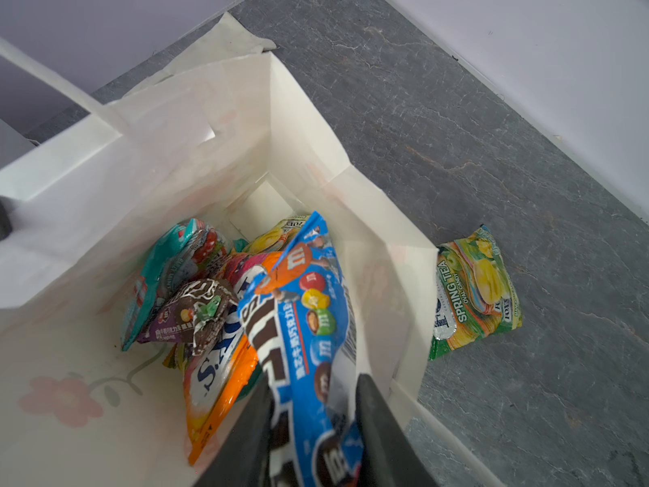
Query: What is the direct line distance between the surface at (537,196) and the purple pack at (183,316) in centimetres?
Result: 50.6 cm.
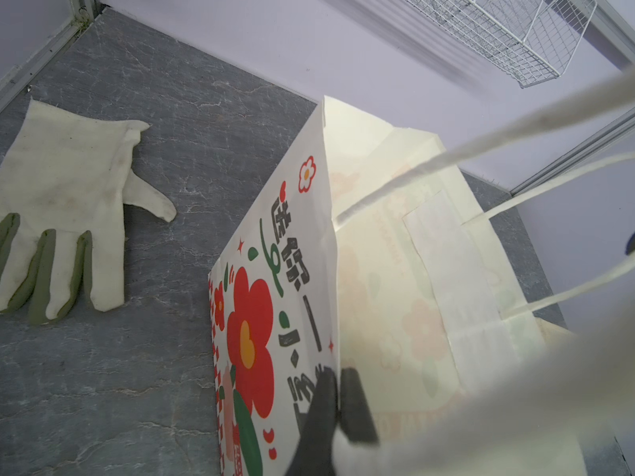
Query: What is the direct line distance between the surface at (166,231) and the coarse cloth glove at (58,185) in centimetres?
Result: 12.0 cm.
